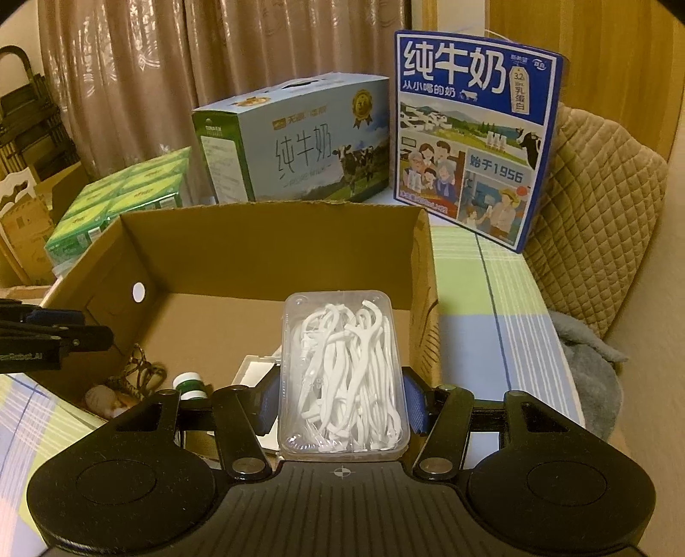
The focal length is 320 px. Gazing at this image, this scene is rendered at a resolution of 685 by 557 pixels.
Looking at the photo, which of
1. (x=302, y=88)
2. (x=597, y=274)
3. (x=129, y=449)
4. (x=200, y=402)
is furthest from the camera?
(x=597, y=274)

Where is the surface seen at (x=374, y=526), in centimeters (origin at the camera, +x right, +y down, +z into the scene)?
(0.5, 3.7, 4.2)

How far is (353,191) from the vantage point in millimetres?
479

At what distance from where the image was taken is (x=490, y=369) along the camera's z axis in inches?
11.24

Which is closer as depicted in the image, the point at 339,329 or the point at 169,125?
the point at 339,329

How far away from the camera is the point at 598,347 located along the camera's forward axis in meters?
0.531

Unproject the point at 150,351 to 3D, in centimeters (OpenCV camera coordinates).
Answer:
(-22.3, 6.3, 32.3)

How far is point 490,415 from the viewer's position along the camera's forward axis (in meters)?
0.082

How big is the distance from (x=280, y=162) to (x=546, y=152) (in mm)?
318

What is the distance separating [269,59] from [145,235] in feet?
3.771

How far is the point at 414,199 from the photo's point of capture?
0.484 meters

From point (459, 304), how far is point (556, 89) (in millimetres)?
279

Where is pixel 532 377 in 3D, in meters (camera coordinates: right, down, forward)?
(0.191, 0.080, 0.273)

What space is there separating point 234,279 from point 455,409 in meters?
0.309

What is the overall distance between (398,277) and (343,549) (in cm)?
28.1

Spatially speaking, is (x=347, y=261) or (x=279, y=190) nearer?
(x=347, y=261)

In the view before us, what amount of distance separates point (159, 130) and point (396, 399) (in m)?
1.625

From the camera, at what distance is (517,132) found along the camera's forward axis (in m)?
0.302

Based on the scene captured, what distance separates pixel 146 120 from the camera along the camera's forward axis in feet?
3.769

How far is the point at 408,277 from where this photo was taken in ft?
0.997

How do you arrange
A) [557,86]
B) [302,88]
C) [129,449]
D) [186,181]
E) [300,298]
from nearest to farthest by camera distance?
[129,449]
[300,298]
[557,86]
[302,88]
[186,181]

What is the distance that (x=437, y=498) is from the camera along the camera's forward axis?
0.156ft

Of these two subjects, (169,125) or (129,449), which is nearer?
(129,449)
